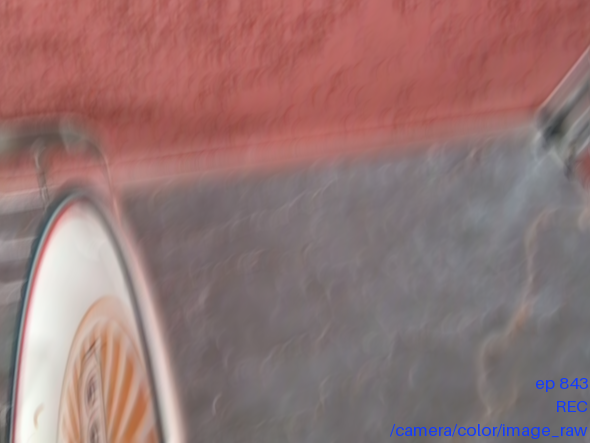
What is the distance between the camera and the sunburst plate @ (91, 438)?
approximately 14.9 centimetres
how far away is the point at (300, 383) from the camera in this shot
approximately 28.3 centimetres
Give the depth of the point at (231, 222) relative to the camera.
approximately 33.4 centimetres
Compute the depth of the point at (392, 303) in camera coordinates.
approximately 32.7 centimetres
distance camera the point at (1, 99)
approximately 27.5 centimetres
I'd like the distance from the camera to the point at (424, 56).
approximately 39.0 centimetres
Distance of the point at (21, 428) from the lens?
approximately 17.6 centimetres
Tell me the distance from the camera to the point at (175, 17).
approximately 28.2 centimetres
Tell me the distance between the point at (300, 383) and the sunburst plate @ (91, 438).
approximately 15.0 centimetres
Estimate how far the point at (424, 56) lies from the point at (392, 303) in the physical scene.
approximately 16.7 centimetres
